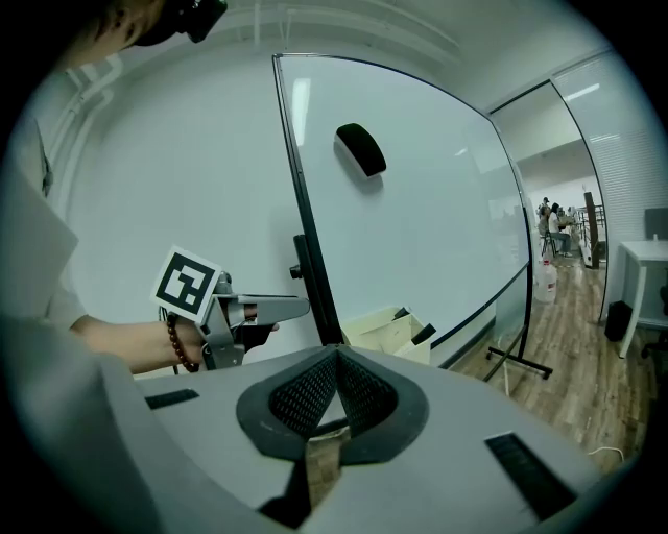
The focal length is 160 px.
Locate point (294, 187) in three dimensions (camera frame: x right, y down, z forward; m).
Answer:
(-0.071, -0.136, 0.254)

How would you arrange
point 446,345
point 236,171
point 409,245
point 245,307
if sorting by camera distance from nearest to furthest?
point 245,307 → point 236,171 → point 409,245 → point 446,345

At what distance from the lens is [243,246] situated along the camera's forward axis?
0.780 ft

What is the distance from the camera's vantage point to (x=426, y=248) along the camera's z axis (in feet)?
1.046

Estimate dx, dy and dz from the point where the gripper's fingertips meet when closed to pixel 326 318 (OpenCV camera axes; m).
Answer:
(-0.009, 0.040, 0.158)

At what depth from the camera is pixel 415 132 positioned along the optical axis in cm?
31.7

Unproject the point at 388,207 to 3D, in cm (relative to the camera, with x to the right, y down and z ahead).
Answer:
(10.6, -11.6, 29.5)

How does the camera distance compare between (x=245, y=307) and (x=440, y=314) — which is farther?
(x=440, y=314)

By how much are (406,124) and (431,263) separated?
0.366m

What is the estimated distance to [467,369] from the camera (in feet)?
3.029

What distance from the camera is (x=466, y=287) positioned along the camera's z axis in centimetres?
35.7

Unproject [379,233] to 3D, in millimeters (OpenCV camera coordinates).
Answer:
(83, -61, 289)

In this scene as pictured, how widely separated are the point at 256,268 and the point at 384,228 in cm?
24.2

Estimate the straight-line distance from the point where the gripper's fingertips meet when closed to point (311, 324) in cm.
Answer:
15.3

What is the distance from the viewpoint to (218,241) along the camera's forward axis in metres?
0.228

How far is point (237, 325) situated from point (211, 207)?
8.25 inches

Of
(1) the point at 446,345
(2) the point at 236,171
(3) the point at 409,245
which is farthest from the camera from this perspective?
(1) the point at 446,345

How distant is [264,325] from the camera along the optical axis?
0.177 m

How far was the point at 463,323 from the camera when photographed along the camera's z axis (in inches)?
13.91

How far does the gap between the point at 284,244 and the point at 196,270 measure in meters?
0.142

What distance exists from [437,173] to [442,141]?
143mm

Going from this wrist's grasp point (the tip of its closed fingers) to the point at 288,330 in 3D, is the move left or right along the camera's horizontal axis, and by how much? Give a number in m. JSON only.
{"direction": "left", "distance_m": 0.069}

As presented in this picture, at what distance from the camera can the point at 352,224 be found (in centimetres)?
27.6

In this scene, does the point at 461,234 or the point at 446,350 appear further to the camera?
the point at 446,350

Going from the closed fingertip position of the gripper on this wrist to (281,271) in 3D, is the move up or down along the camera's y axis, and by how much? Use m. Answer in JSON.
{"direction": "up", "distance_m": 0.042}

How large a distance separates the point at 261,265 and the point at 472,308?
0.544 metres

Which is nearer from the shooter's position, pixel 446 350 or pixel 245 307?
pixel 245 307
